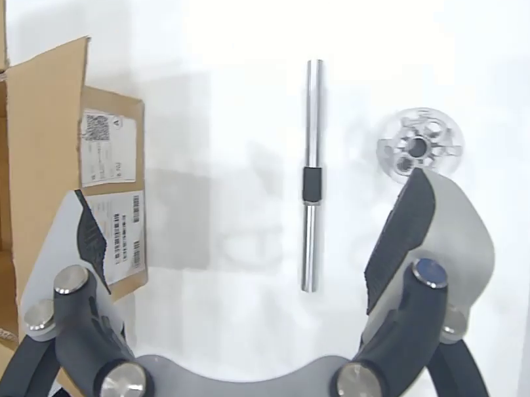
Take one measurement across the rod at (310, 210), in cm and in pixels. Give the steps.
Physical size ≈ 22.8 cm
Opposite edges: (308, 292), (316, 60)
Size in the image = sqrt((316 - 308)^2 + (292 - 60)^2) = 232 px
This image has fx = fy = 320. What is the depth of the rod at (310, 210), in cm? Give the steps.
Distance = focal length * physical size / size in the image = 320 * 22.8 / 232 = 31.4 cm
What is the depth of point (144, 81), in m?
0.394
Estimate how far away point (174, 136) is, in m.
0.380
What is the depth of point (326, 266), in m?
0.316
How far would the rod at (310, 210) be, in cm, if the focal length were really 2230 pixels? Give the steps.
Distance = focal length * physical size / size in the image = 2230 * 22.8 / 232 = 219.2 cm
